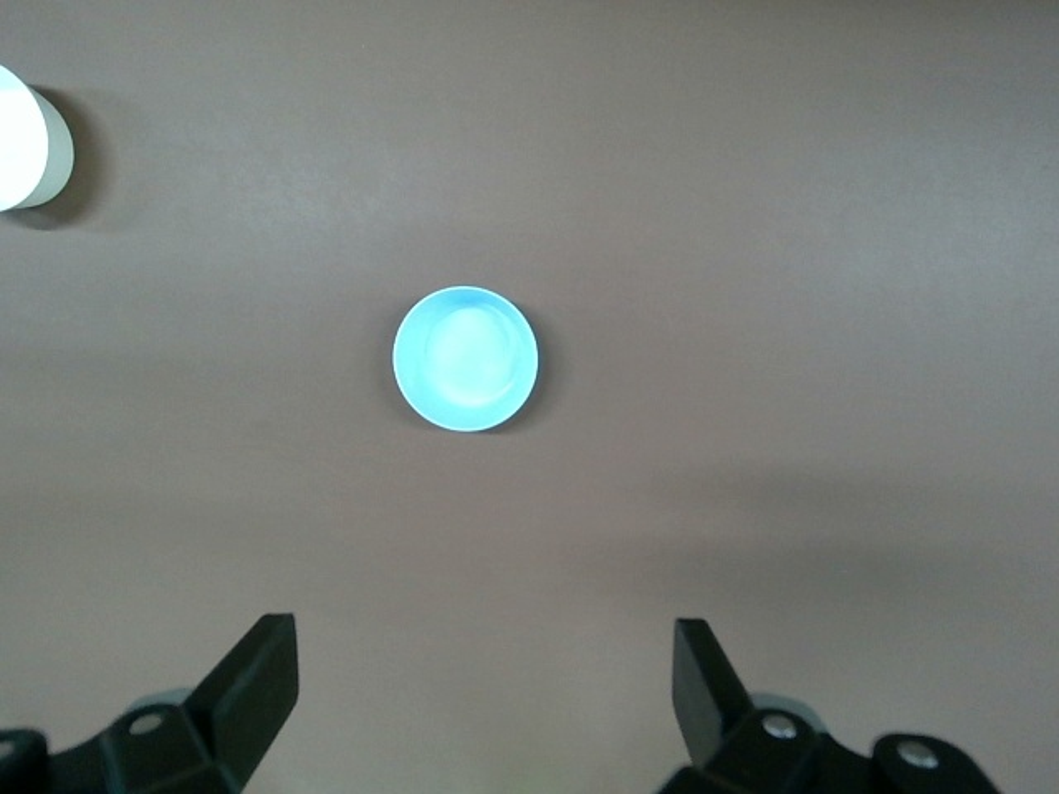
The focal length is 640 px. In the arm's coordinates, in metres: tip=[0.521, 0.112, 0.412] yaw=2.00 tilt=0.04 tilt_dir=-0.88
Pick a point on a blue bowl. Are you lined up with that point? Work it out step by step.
Blue bowl: at (465, 346)
Spot straight below the gripper: (536, 407)
Offset right in the image ≈ -0.063 m
Offset up in the image ≈ 0.055 m
Image right, in the arm's axes = (cos(yaw), sin(yaw)) = (cos(2.00), sin(2.00)) = (-0.416, 0.909)
Image up, in the arm's axes = (-sin(yaw), cos(yaw)) = (-0.909, -0.416)
Move = offset right · image right + offset up · image up = -0.063 · (-0.416, 0.909) + 0.055 · (-0.909, -0.416) = (-0.024, -0.080) m
New position = tip + move = (0.521, 0.112) + (-0.024, -0.080) = (0.497, 0.032) m
Length of the move = √((-0.024)² + (-0.080)²) = 0.084 m
Lined up (within 0.02 m)? 0.084 ≥ 0.02, so no
